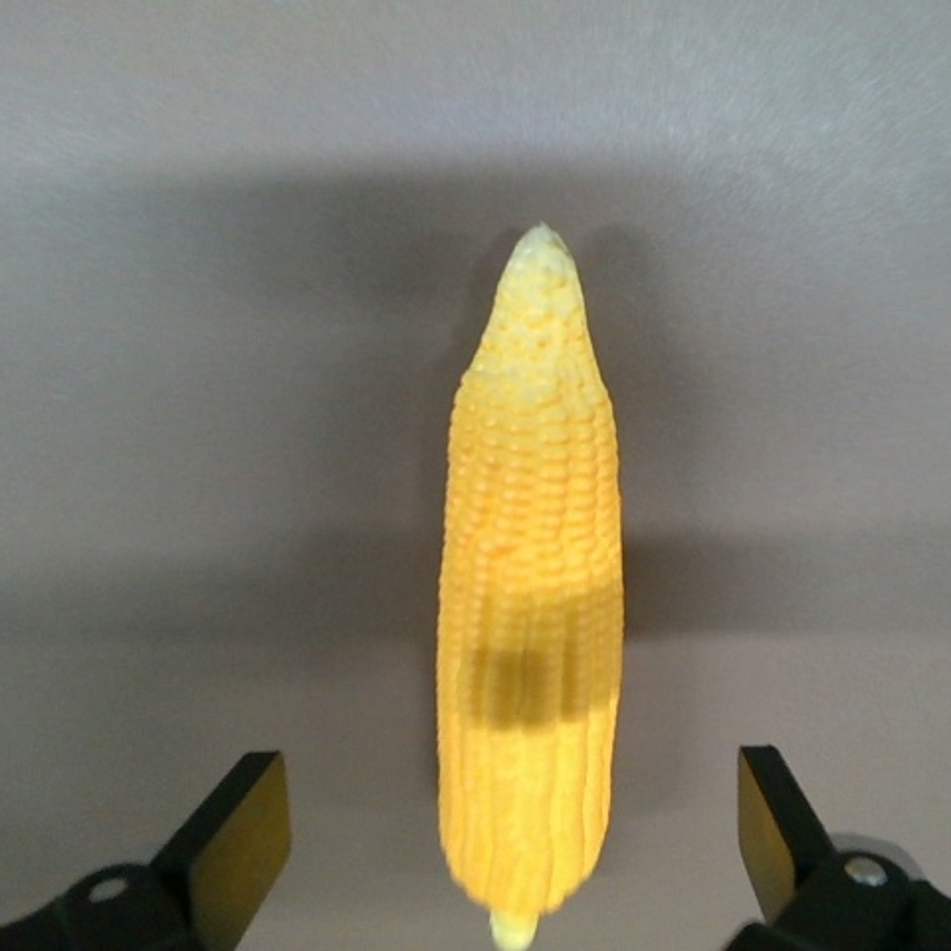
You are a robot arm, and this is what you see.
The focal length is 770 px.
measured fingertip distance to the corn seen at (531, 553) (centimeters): 4
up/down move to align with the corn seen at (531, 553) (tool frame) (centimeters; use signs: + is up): 4
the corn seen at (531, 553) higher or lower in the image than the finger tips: higher
